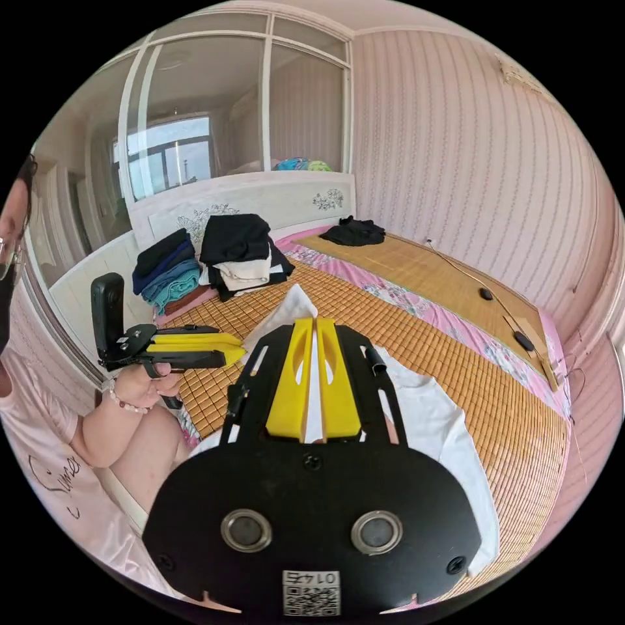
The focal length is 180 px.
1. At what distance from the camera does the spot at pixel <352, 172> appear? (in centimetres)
143.0
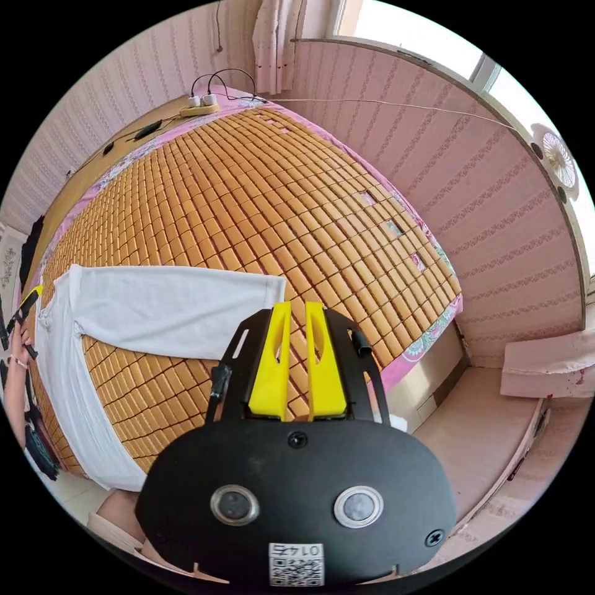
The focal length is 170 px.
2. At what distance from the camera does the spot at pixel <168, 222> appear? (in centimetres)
26.2
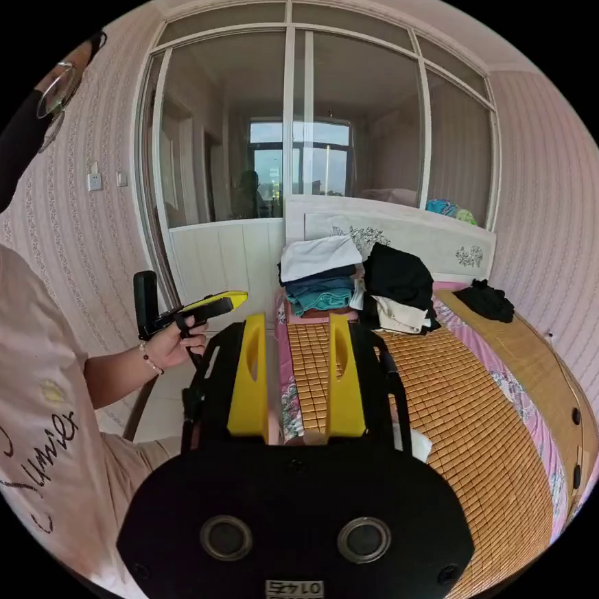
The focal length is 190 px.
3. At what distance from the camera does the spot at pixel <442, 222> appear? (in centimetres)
98.1
